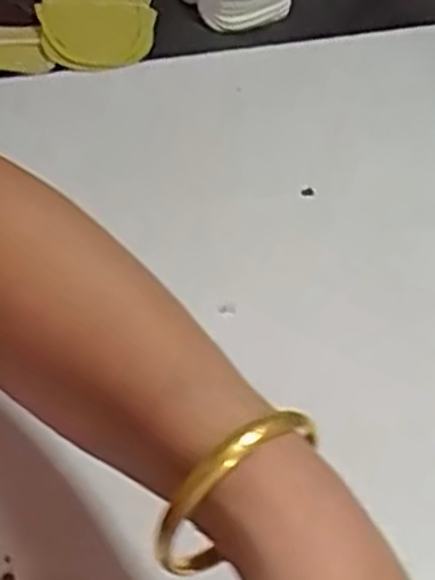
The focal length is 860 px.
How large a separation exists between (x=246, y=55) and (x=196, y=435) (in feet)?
1.664

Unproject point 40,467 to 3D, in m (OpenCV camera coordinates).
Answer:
(-0.085, 0.085, 0.425)

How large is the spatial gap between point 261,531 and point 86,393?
0.265 ft

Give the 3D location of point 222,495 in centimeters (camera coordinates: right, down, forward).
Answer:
(0.1, 5.9, 25.5)

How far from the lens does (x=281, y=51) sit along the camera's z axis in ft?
2.362

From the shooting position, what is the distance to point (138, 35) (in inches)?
29.30

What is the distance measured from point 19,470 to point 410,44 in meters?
0.500

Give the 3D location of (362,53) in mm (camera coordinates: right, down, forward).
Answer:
(125, -203, 723)

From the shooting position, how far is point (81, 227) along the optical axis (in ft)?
1.095

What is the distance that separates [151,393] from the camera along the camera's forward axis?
280 mm

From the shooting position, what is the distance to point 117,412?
0.941 feet

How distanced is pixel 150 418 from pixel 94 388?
0.026 meters

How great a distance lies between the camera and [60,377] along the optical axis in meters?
0.304

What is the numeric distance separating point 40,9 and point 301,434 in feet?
1.917

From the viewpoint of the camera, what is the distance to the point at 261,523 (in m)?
0.248

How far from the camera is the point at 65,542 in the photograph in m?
0.397

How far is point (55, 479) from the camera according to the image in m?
0.421

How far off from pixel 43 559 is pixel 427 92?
1.575 ft
